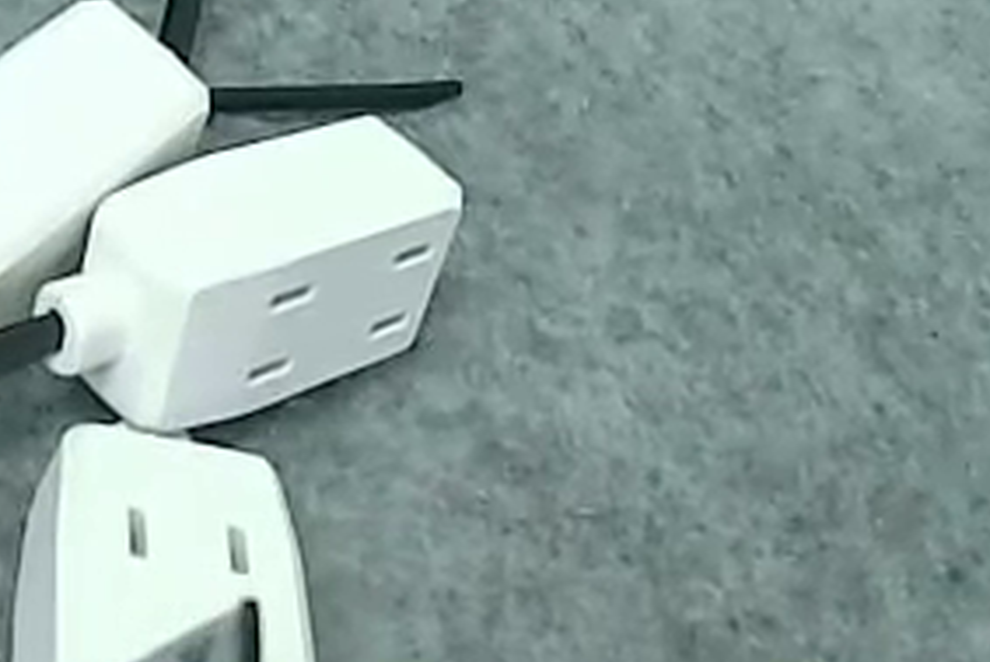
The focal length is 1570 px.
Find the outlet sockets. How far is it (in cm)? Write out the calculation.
Position in the image: (267, 267)
Endpoints: (212, 156), (298, 393)
Apparent span = √((298 − 212)² + (393 − 156)²) = 252 px
Actual span ≈ 3.2 cm
Distance = focal length × actual span ÷ apparent span = 1570 × 3.2 ÷ 252 = 19.9 cm
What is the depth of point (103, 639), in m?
0.161
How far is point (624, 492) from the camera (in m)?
0.236
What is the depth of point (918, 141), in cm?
31.8
